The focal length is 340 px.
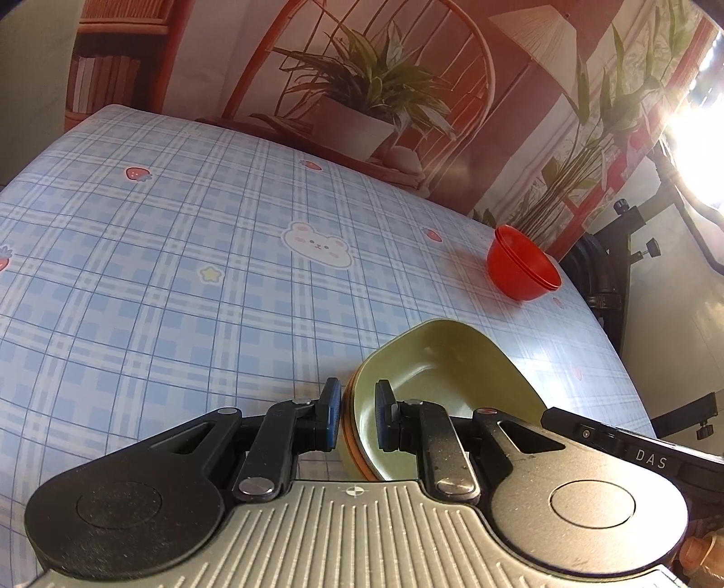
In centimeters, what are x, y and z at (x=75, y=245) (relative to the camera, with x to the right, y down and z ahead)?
(-19.6, -4.0, 17.0)

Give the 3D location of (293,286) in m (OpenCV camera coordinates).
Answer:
(-0.049, -0.012, 0.248)

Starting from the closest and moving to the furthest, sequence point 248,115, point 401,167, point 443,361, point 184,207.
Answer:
point 443,361 < point 184,207 < point 248,115 < point 401,167

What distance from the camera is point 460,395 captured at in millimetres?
218

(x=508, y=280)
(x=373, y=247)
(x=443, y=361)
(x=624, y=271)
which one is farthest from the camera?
(x=624, y=271)

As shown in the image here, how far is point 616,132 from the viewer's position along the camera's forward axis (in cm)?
55.8

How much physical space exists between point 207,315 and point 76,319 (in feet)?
0.28

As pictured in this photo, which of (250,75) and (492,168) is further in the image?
(492,168)

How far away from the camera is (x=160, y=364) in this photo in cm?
15.8

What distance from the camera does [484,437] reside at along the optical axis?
8.1 centimetres

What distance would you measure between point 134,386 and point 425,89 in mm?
570

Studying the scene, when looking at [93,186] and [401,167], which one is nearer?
[93,186]

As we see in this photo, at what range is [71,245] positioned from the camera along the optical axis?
0.17 m

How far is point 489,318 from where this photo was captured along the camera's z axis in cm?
35.7

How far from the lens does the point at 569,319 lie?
49.0cm

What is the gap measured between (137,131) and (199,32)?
0.675 feet

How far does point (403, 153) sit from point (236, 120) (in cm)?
30.0

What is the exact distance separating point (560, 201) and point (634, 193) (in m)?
0.36

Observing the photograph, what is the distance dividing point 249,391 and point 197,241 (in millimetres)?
124

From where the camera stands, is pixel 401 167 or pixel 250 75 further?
pixel 401 167

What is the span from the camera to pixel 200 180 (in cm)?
28.3

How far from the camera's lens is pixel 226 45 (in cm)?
36.6

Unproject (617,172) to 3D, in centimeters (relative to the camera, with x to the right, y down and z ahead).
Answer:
(67.5, -34.4, 64.9)
